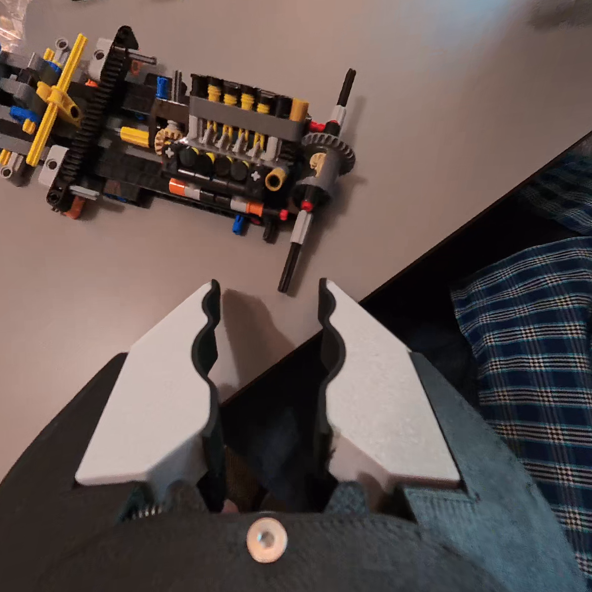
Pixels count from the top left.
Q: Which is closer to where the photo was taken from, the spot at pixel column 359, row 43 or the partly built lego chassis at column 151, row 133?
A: The partly built lego chassis at column 151, row 133
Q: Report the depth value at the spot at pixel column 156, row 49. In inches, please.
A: Approx. 7.7 inches
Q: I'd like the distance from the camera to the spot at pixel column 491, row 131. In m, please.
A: Approx. 0.187 metres
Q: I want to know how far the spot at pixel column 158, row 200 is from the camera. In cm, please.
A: Approx. 17.1 centimetres
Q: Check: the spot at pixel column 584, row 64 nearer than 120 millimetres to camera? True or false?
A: False
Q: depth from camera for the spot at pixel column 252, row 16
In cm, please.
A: Approx. 20.4 centimetres
